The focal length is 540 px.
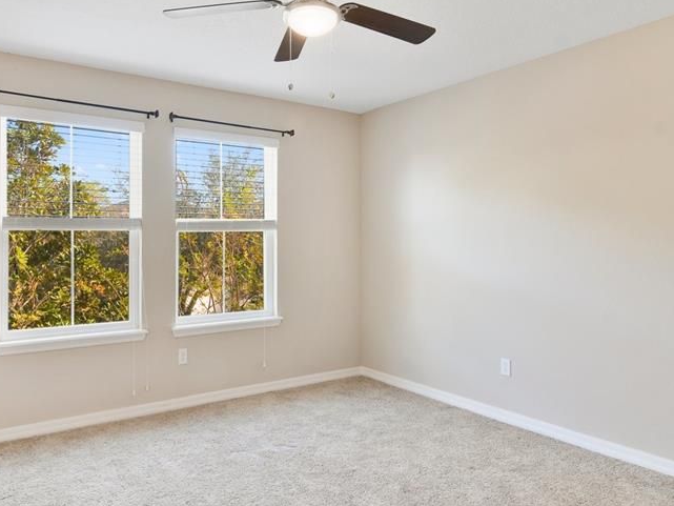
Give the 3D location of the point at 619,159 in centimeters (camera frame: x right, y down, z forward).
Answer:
(166, -57, 344)

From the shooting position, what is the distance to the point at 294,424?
3.83 m

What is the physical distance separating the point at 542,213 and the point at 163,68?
2.80 m

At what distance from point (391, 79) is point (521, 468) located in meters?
2.75

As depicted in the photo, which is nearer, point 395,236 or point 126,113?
point 126,113

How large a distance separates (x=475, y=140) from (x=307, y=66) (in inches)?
55.2

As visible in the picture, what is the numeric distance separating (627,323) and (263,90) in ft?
9.91

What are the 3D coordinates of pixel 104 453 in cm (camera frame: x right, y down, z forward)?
(-140, 120, 318)

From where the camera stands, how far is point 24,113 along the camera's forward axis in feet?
10.9

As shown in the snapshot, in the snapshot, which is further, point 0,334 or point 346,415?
point 346,415

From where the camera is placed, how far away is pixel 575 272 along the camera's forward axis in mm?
3678

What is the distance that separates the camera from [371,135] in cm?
513

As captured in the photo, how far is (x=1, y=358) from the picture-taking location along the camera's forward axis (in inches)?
130

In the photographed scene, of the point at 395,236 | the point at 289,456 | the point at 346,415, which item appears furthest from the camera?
the point at 395,236

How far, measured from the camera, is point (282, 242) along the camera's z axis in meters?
4.73

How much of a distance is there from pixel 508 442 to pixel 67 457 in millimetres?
2719

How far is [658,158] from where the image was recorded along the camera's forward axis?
3287 millimetres

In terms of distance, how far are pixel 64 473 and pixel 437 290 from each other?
2.99 metres

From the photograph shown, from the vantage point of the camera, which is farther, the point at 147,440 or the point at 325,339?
the point at 325,339

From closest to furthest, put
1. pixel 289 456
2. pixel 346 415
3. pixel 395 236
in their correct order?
pixel 289 456 < pixel 346 415 < pixel 395 236

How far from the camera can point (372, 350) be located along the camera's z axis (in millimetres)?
5200

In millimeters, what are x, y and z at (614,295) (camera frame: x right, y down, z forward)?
(1631, 242, 3486)

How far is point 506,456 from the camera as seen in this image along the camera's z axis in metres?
3.45
